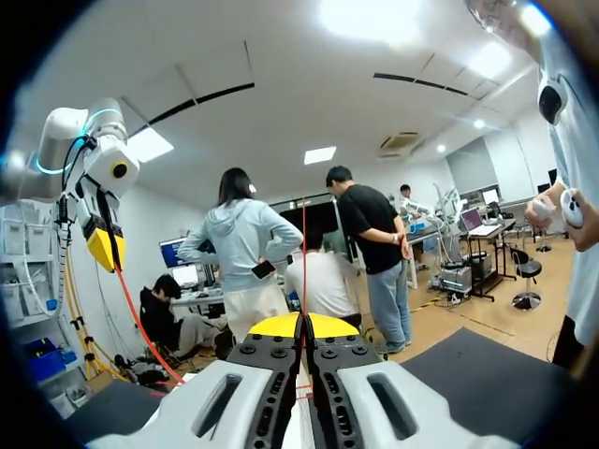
nearer of the spot at (395,196) and the spot at (147,133): The spot at (147,133)
the spot at (274,79)–the spot at (147,133) distance: 149 cm
measured depth of the spot at (168,248): 207 cm
depth at the spot at (284,353): 6 cm
